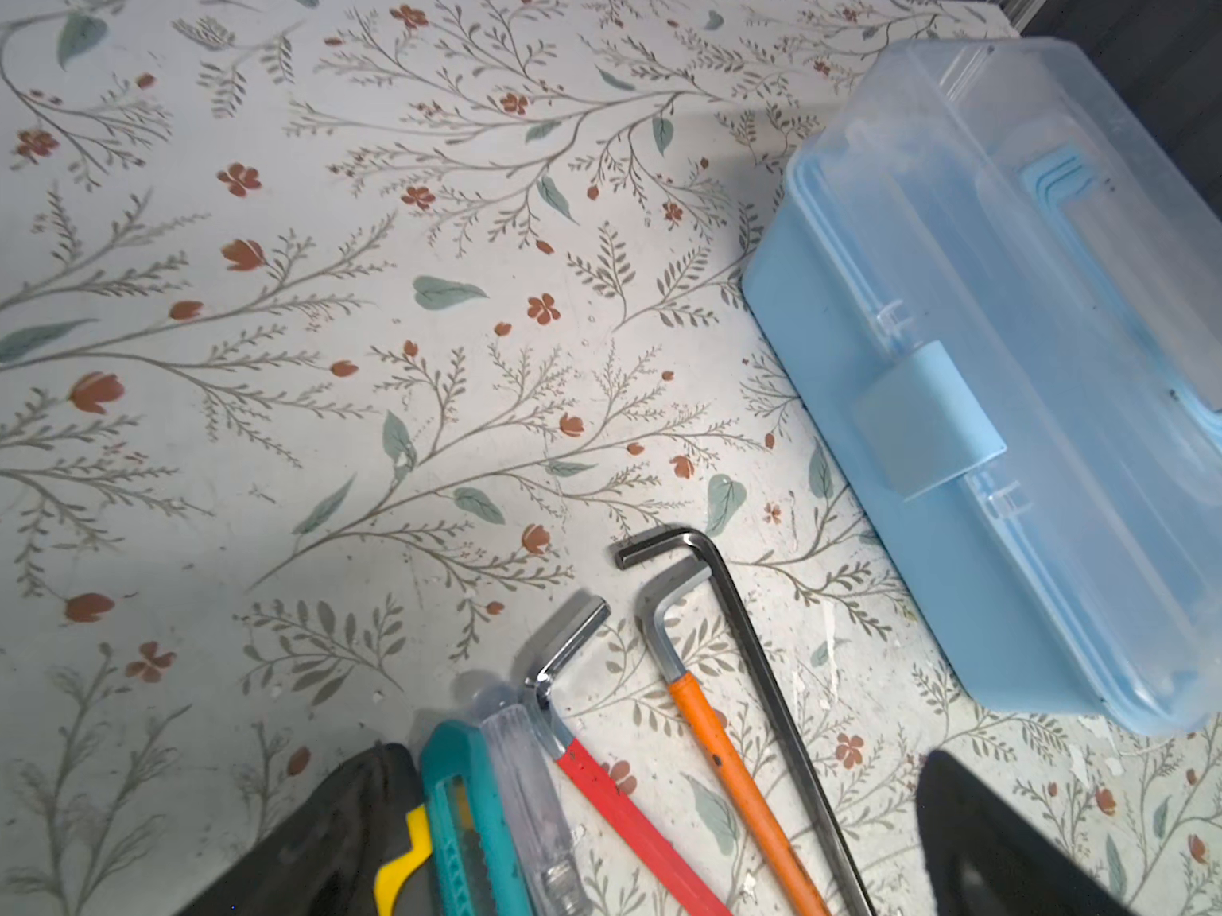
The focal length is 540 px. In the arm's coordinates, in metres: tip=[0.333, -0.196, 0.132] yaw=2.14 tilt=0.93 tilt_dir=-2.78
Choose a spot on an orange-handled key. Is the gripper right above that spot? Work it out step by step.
Orange-handled key: at (688, 571)
Going straight down, the gripper lands at: (561, 768)
Offset right in the picture ≈ 0.051 m
Offset up in the picture ≈ 0.071 m
Picture right, in the arm's axes = (cos(yaw), sin(yaw)) = (cos(2.14), sin(2.14)) = (-0.539, 0.842)
Picture up, in the arm's axes = (-sin(yaw), cos(yaw)) = (-0.842, -0.539)
Move = offset right * picture right + offset up * picture up = 0.051 * (-0.539, 0.842) + 0.071 * (-0.842, -0.539) = (-0.087, 0.005) m
Goal = tip + move = (0.333, -0.196) + (-0.087, 0.005) = (0.246, -0.191) m
Distance to move = sqrt((-0.087)^2 + 0.005^2) = 0.087 m
Lined up (within 0.02 m)? 0.087 >= 0.02, so no
